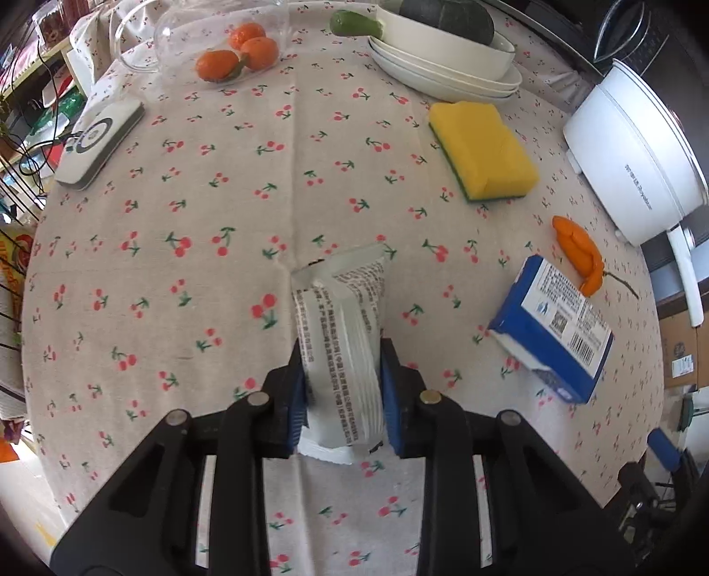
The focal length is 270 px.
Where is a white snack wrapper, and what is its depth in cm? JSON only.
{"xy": [338, 294], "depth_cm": 10.2}
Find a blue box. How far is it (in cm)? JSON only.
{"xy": [547, 324], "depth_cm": 12.4}
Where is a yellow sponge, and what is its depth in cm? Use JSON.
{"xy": [491, 165], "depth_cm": 15.4}
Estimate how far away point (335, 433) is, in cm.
9.4
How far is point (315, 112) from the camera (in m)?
0.182
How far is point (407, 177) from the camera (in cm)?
17.4
